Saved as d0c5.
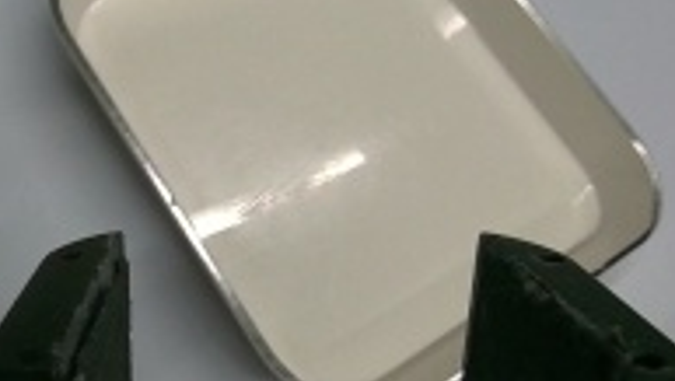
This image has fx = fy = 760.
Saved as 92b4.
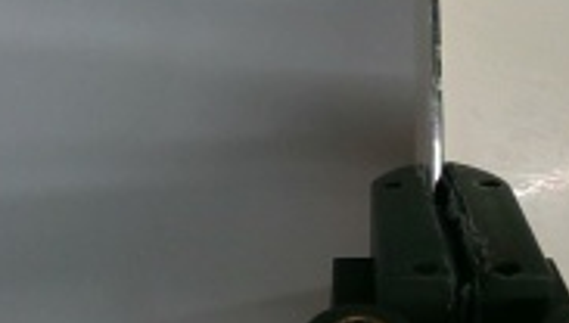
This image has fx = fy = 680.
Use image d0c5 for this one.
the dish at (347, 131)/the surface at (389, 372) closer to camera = The surface at (389, 372).
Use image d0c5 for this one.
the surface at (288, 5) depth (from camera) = 25.7 centimeters.
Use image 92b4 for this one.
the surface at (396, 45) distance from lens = 24.4 centimeters.
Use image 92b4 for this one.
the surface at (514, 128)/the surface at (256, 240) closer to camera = The surface at (514, 128).
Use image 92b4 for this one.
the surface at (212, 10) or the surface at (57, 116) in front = The surface at (57, 116).
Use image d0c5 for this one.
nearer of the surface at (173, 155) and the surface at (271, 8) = The surface at (173, 155).
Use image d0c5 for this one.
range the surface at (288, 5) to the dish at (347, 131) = 5.0 centimeters.
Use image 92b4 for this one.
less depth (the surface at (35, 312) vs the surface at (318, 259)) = The surface at (35, 312).
